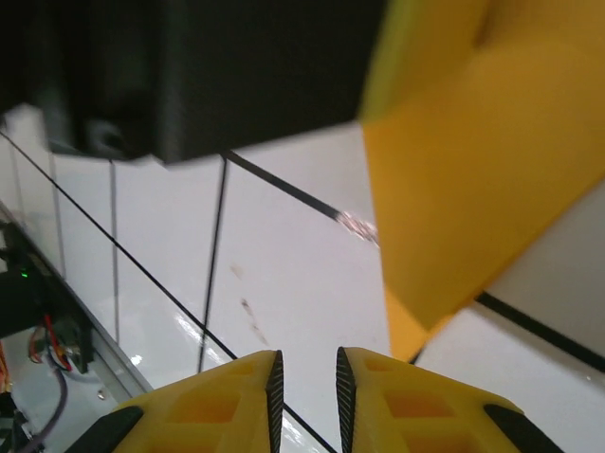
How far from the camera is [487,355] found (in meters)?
0.105

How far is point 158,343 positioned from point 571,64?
25.3cm

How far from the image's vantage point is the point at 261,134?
6.1cm

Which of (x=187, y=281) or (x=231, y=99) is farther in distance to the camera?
(x=187, y=281)

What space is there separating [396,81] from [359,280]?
3.09 inches

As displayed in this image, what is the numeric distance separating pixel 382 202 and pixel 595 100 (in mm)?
55

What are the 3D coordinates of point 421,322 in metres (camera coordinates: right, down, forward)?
(0.037, 0.030, 0.116)

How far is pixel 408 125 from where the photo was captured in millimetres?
104

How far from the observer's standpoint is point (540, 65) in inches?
3.20

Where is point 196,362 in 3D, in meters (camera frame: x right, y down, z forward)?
(-0.062, 0.080, 0.219)

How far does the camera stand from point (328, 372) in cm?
14.9

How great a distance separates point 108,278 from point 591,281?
0.937 ft

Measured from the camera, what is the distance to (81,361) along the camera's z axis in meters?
0.350

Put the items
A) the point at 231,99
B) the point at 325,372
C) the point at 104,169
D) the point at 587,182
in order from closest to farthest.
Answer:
the point at 231,99 → the point at 587,182 → the point at 325,372 → the point at 104,169

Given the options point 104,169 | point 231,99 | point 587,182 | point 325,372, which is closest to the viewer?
point 231,99

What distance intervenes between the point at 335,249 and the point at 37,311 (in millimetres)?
364

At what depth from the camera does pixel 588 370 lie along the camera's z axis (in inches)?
3.53

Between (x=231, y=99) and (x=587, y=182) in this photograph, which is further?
(x=587, y=182)

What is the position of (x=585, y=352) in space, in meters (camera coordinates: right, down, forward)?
(0.068, 0.030, 0.089)

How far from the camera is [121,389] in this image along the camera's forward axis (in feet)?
1.042

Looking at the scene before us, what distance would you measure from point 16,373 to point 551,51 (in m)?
0.921

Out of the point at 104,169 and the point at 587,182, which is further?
the point at 104,169

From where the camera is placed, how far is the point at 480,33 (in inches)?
3.43
